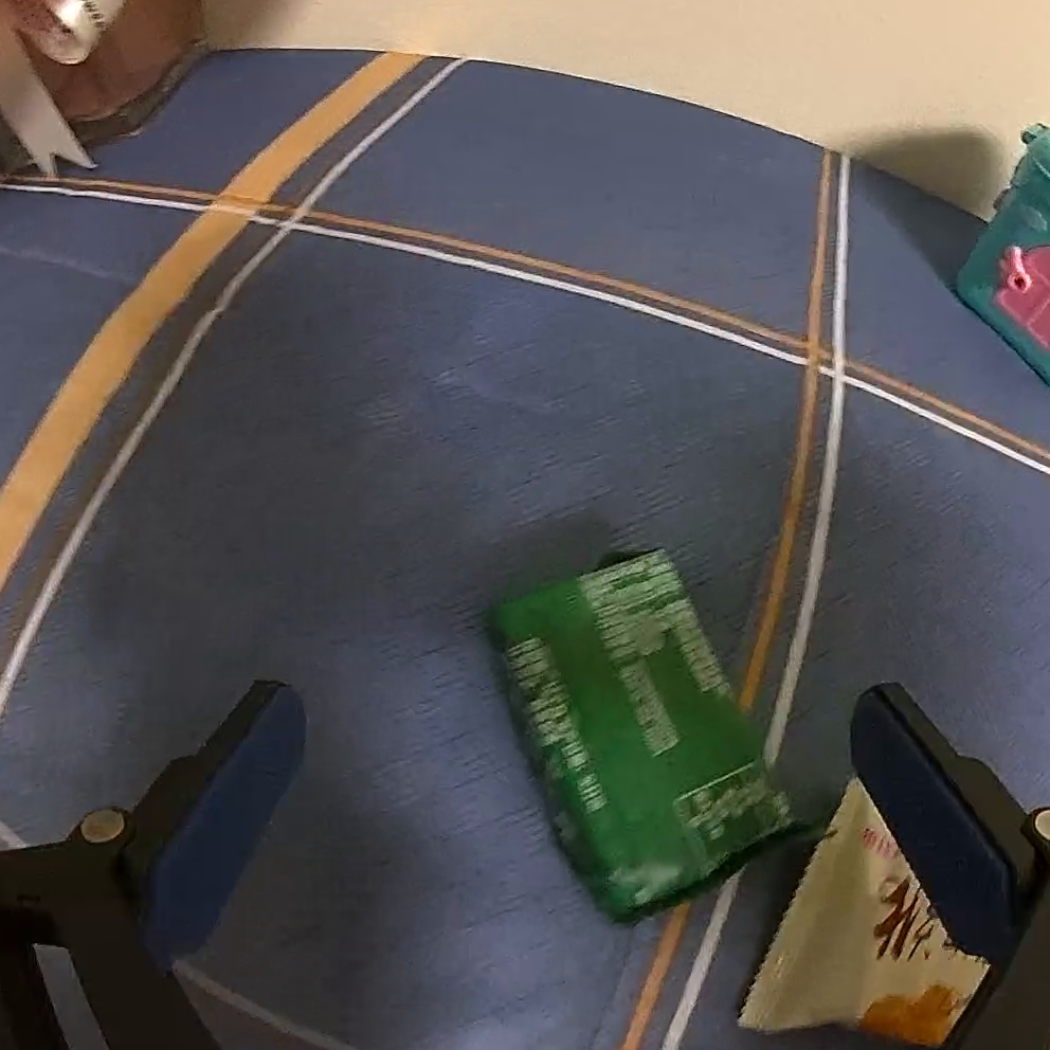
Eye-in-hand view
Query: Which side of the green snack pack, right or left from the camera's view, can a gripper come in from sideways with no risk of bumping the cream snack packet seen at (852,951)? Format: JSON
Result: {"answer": "left"}
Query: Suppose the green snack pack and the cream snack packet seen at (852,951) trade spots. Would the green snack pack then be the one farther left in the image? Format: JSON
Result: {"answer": "no"}
